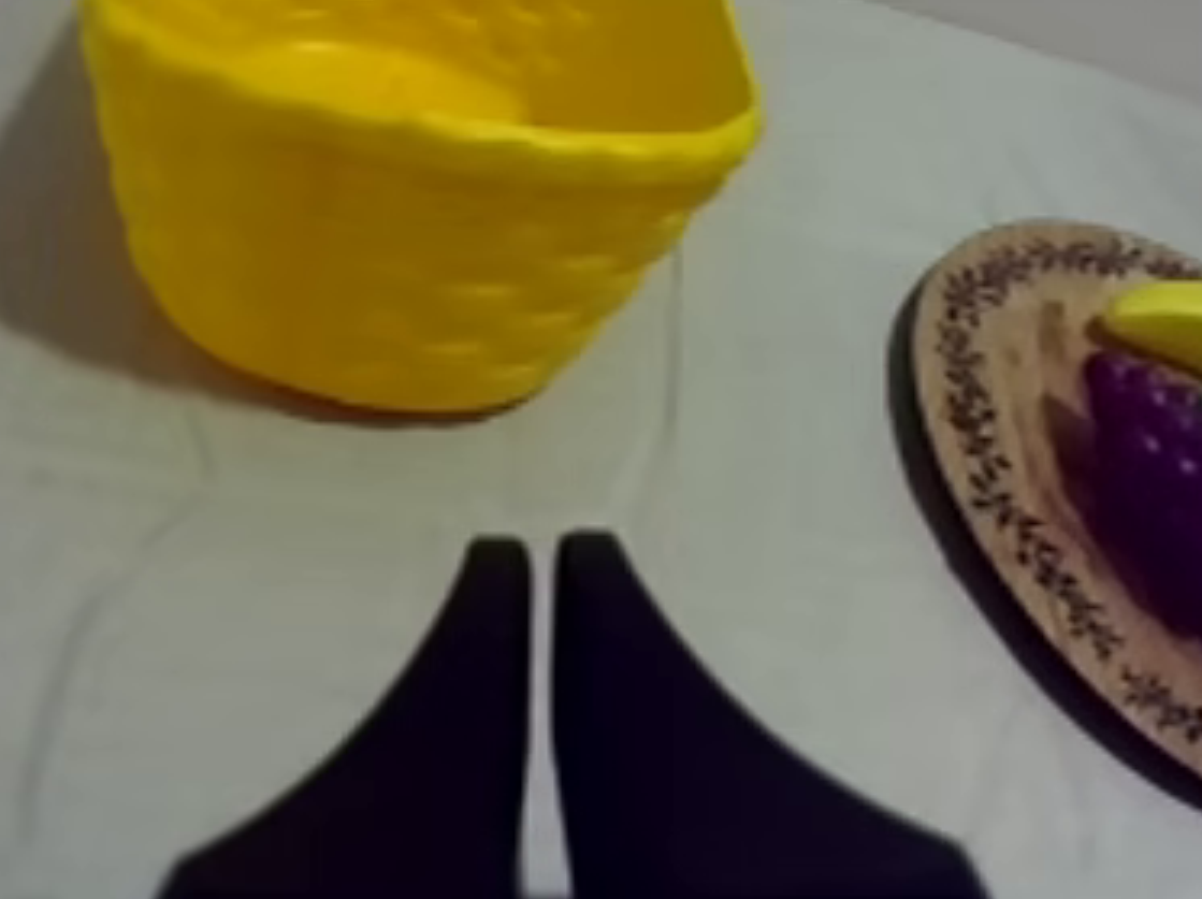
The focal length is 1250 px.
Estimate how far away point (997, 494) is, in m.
0.408
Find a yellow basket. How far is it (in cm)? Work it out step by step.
Location: (336, 204)
Edges: (84, 0), (699, 205)
Size in pixels = √((699 − 84)² + (205 − 0)²) = 648 px
Actual size ≈ 17.0 cm
Depth = focal length × actual size ÷ size in pixels = 1250 × 17.0 ÷ 648 = 32.8 cm
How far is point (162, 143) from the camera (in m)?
0.307
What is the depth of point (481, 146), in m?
0.293
